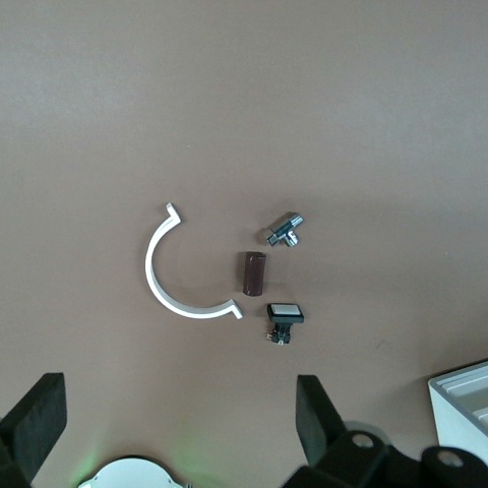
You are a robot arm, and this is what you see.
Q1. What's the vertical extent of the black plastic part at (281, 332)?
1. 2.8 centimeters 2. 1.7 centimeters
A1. 1

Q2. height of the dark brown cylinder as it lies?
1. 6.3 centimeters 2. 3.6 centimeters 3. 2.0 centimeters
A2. 3

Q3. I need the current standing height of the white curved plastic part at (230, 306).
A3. 1.8 centimeters

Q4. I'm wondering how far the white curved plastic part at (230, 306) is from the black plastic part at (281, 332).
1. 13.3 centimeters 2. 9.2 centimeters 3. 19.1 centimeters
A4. 2

